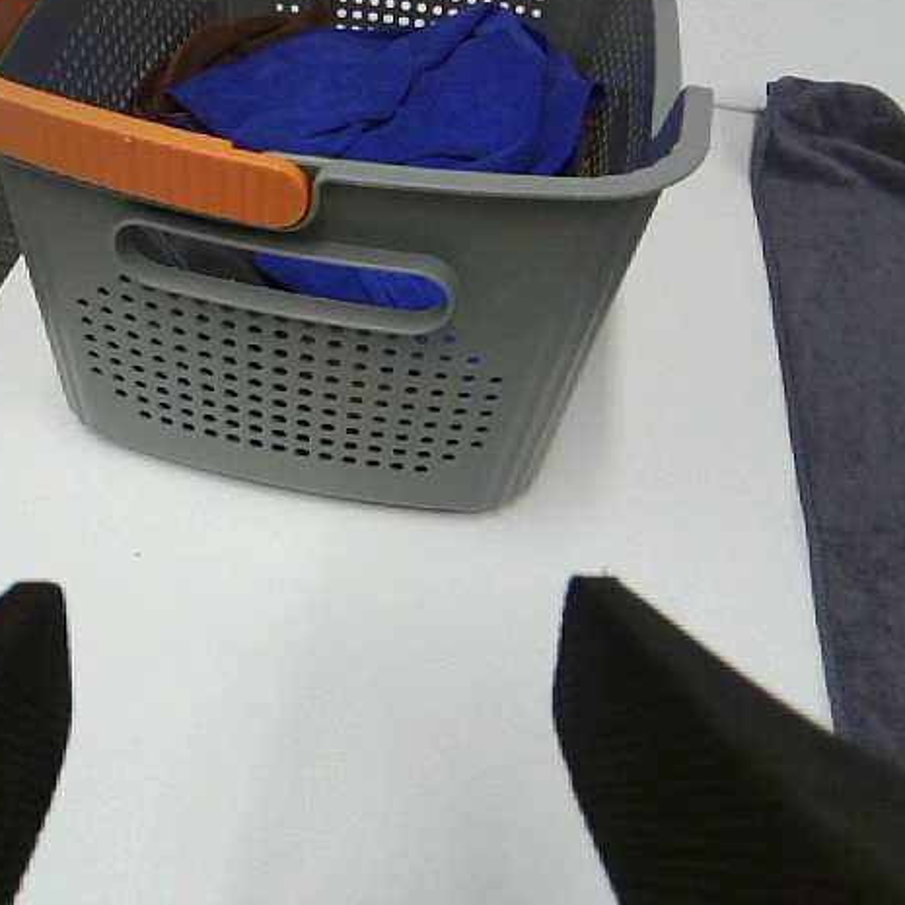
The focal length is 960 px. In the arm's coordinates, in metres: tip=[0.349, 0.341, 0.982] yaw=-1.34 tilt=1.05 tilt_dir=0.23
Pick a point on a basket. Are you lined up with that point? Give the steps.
Basket: at (213, 370)
Where the gripper would land, going straight down: below the image
Gap right in the image ≈ -0.035 m
Gap up in the image ≈ 0.198 m
Image right, in the arm's axes = (cos(yaw), sin(yaw)) = (cos(-1.34), sin(-1.34)) = (0.229, -0.973)
Image up, in the arm's axes = (-sin(yaw), cos(yaw)) = (0.973, 0.229)
Move = gap right * image right + gap up * image up = -0.035 * (0.229, -0.973) + 0.198 * (0.973, 0.229) = (0.185, 0.079) m
New position = tip + move = (0.349, 0.341) + (0.185, 0.079) = (0.534, 0.420) m
Length of the move = sqrt(0.185^2 + 0.079^2) = 0.201 m
Lined up (within 0.02 m)? 0.201 >= 0.02, so no
